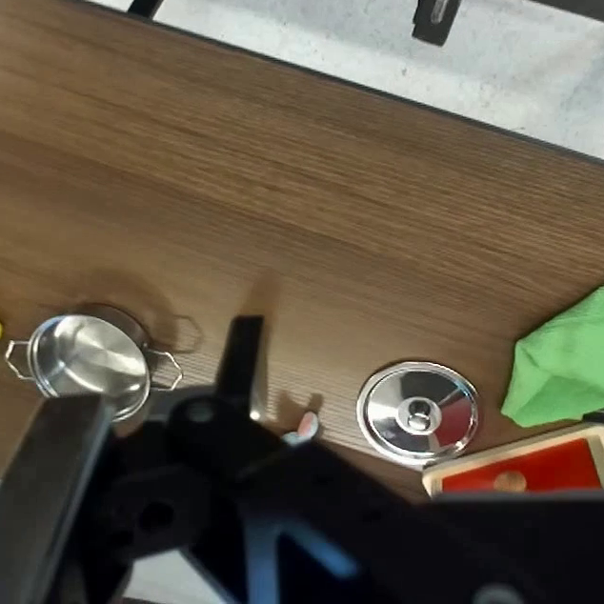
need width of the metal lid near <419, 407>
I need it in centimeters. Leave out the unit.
9.5

